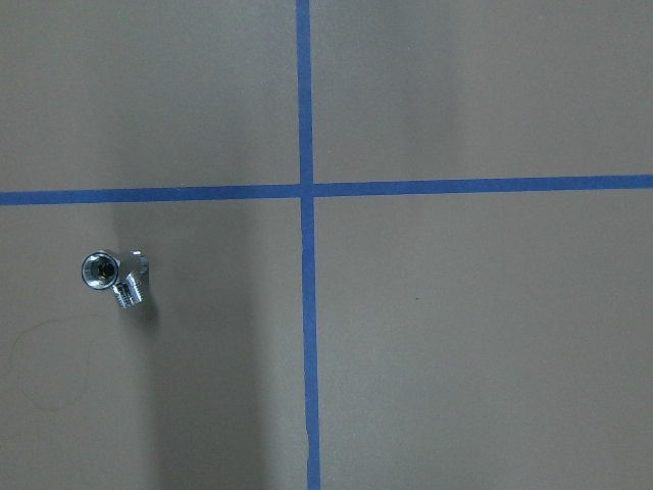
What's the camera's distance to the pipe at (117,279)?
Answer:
30.0 cm
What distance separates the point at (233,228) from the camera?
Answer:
35.5 cm
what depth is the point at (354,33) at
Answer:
35.0 cm
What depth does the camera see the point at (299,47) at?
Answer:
35.0 cm
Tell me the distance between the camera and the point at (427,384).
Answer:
36.0 cm
